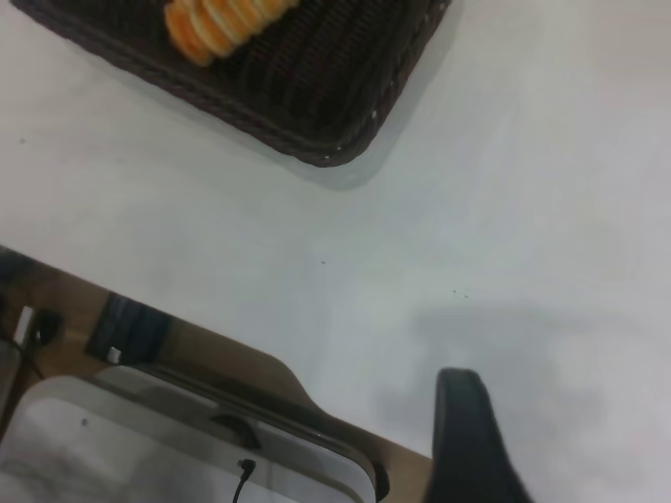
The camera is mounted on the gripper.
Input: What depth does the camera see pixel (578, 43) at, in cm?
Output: 51.2 centimetres
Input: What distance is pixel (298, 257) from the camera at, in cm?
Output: 52.0 centimetres
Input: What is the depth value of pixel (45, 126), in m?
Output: 0.548 metres
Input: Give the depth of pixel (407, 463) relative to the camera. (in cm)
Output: 139.6 centimetres
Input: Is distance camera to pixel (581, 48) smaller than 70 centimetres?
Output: yes
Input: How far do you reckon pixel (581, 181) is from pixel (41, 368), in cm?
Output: 137.9 centimetres
